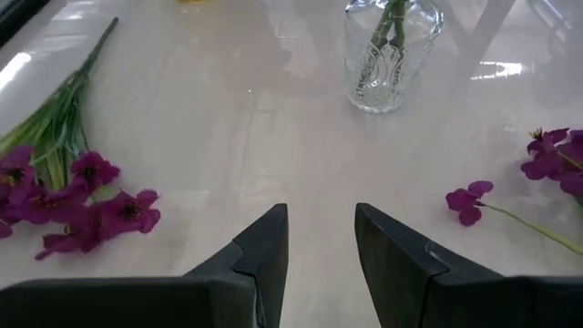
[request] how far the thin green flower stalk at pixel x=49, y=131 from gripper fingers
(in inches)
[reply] 9.8in
